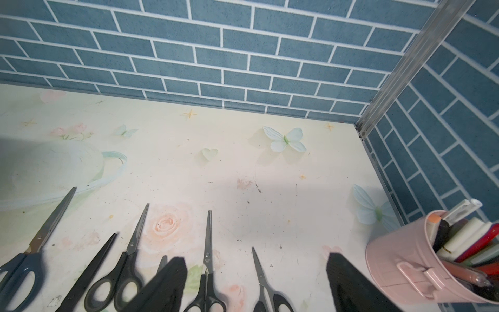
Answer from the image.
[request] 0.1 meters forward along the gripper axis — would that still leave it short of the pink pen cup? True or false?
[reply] False.
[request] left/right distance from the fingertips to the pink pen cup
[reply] Roughly 0.205 meters right.
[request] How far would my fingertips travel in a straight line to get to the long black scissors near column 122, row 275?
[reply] That's about 0.253 meters.
